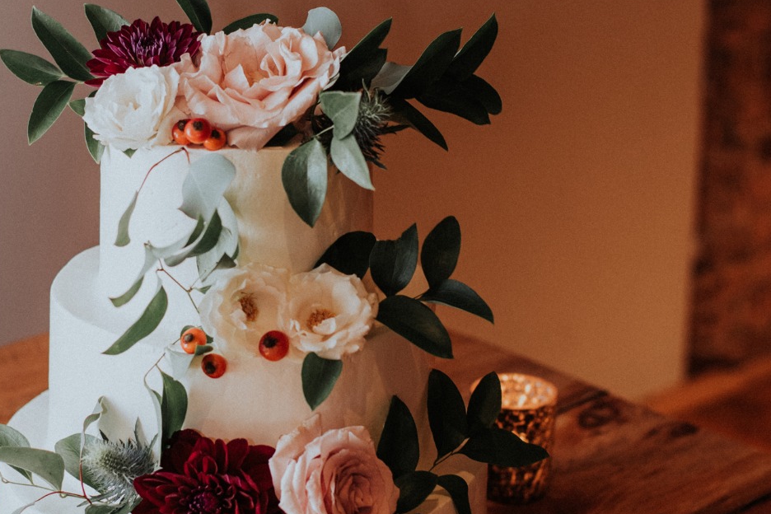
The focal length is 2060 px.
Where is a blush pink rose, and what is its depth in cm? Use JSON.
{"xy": [259, 81], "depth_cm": 108.4}
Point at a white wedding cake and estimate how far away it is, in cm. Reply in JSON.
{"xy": [243, 398], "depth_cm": 109.8}
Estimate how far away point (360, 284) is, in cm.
108.2
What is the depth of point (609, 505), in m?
1.361
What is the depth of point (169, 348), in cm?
109.9
